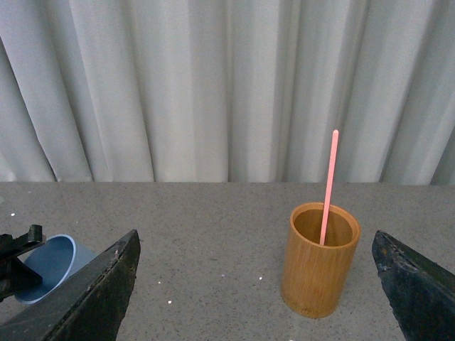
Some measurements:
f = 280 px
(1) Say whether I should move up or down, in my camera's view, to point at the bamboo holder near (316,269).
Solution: In the picture, down.
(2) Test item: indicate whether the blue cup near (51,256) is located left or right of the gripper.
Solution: Left, I think.
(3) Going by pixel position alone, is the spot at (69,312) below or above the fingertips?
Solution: In the photo, the spot at (69,312) is below the fingertips.
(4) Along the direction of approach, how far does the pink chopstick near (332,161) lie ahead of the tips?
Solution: Close to 9.5 inches.
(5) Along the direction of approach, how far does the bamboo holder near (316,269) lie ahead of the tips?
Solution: Roughly 5.9 inches ahead of the tips.
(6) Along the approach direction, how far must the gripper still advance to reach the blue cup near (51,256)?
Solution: 6.6 inches in the pointing direction.
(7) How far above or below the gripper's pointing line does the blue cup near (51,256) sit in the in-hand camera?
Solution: 7.4 inches down relative to the gripper axis.
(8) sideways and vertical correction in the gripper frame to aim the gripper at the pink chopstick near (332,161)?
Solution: It's 4.8 inches right and 3.8 inches down in the gripper's frame.
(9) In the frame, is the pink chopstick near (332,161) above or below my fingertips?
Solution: The pink chopstick near (332,161) appears above the fingertips in the frame.
